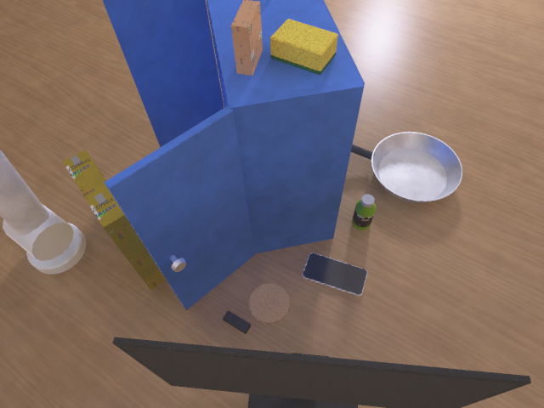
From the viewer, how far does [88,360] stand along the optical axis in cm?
87.7

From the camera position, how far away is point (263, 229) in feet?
2.997

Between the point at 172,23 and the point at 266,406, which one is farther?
the point at 172,23

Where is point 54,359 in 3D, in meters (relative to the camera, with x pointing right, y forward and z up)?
(-0.475, 0.880, -0.341)

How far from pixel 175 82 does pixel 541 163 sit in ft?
3.384

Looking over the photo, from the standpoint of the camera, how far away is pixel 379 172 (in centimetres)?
113.1

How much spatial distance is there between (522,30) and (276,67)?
51.06 inches

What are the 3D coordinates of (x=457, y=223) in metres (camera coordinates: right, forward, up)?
(0.479, 1.037, -0.049)

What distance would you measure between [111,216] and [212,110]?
52.4 centimetres

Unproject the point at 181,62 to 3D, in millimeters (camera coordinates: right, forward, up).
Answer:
(-222, 986, 347)

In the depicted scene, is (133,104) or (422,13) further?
(422,13)

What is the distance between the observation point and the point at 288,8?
73.7 cm

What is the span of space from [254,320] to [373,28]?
117.4 centimetres

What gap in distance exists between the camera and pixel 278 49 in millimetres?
637

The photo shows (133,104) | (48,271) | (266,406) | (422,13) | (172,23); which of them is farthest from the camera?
(422,13)

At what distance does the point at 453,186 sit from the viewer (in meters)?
1.060

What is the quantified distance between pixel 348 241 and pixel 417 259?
171mm

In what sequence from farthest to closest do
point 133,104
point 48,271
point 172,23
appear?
1. point 133,104
2. point 48,271
3. point 172,23

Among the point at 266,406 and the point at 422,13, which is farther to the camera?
the point at 422,13

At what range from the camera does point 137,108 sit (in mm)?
1309

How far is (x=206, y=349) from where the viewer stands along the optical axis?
1.647 feet

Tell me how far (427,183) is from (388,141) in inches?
6.28

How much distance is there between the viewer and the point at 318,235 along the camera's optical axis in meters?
0.991
